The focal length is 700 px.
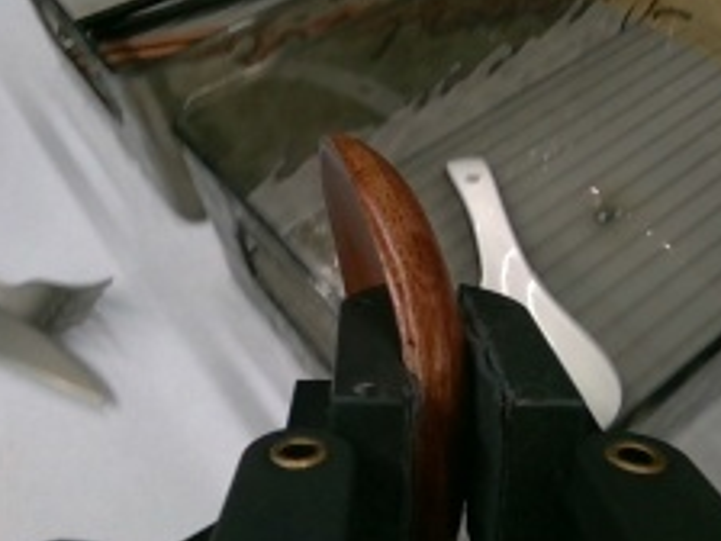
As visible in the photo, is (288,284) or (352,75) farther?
(352,75)

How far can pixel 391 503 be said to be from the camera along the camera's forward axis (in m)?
0.073

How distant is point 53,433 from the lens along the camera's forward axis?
237 mm

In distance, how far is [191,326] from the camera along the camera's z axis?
258 millimetres

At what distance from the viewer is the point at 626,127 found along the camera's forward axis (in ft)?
0.984

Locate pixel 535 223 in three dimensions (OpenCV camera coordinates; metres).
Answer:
(0.068, -0.018, 0.272)

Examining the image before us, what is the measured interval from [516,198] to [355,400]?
8.71 inches

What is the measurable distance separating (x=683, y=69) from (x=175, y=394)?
26.2 centimetres

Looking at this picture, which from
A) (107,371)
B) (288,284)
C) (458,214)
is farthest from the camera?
(458,214)

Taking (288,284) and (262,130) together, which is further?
(262,130)

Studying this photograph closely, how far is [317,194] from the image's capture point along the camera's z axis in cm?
29.0

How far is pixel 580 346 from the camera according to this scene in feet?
0.730

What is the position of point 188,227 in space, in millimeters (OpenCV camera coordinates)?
(-70, -18, 287)

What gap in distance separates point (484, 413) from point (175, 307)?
0.204 m

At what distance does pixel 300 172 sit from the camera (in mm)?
285

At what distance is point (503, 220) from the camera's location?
10.14 inches

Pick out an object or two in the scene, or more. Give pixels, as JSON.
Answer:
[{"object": "wooden spoon", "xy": [394, 243]}]
